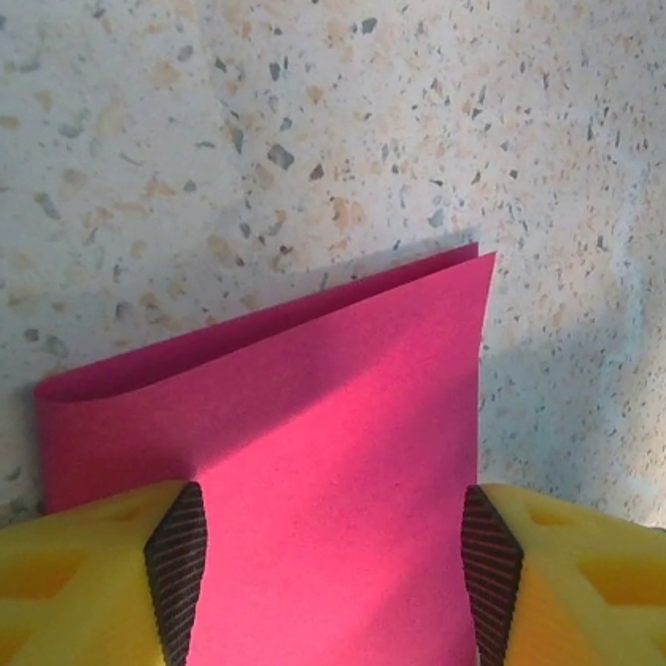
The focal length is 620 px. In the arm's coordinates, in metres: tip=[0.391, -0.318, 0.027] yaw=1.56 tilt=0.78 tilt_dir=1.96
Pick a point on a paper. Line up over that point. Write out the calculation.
Paper: pixel (318, 412)
Going straight down, the gripper lands at: (272, 474)
Error right in the picture ≈ 0.010 m
Error up in the picture ≈ 0.008 m
Picture right, in the arm's axes = (cos(yaw), sin(yaw)) = (cos(1.56), sin(1.56)) = (0.011, 1.000)
Picture up, in the arm's axes = (-sin(yaw), cos(yaw)) = (-1.000, 0.011)
Move = error right · picture right + error up · picture up = 0.010 · (0.011, 1.000) + 0.008 · (-1.000, 0.011) = (-0.008, 0.010) m
New position = tip + move = (0.391, -0.318) + (-0.008, 0.010) = (0.383, -0.308) m
Distance to move = √((-0.008)² + 0.010²) = 0.013 m
Lined up before moving (within 0.02 m)? 0.013 < 0.02, so yes
